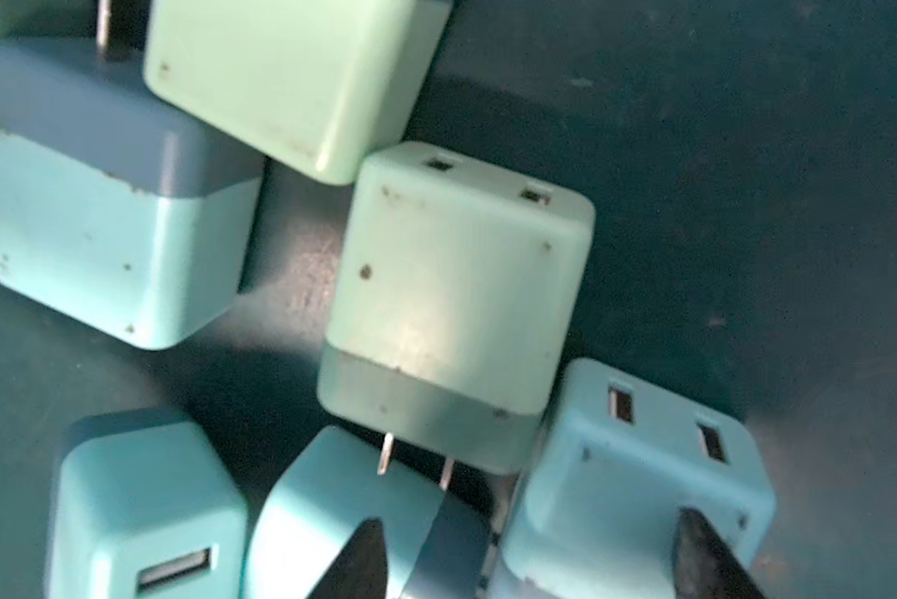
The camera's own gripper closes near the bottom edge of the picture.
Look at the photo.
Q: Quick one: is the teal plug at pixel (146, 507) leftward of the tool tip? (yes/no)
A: yes
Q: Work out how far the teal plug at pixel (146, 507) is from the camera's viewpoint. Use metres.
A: 0.101 meters
